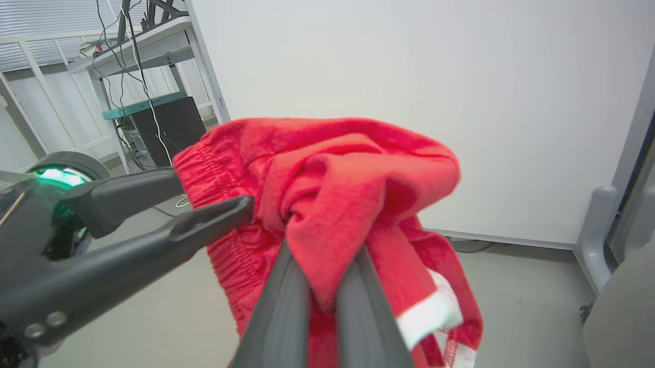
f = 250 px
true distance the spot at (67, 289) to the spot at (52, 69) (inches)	112.0
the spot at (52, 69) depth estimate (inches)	71.8
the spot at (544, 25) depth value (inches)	16.2
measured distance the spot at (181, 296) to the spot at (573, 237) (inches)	43.1
